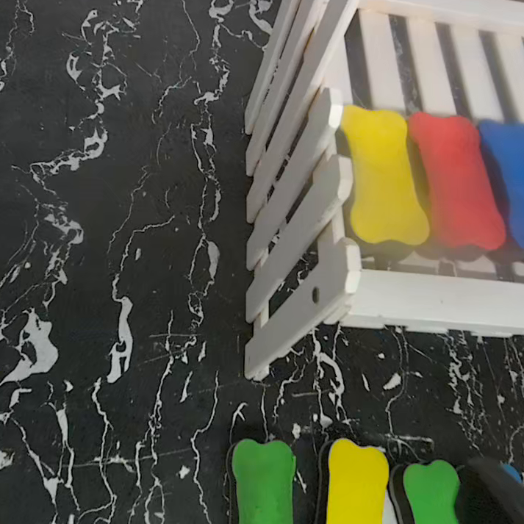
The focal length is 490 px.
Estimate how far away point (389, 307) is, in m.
0.21
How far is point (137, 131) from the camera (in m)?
0.40
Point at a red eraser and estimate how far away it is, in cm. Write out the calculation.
Location: (467, 223)
Edges: (442, 117), (472, 245)
Span in the image = sqrt((472 - 442)^2 + (245 - 117)^2) = 131 px
Real span ≈ 6.5 cm
Distance from the camera = focal length * real span / span in the image = 490 * 6.5 / 131 = 24.3 cm
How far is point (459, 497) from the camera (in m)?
0.10
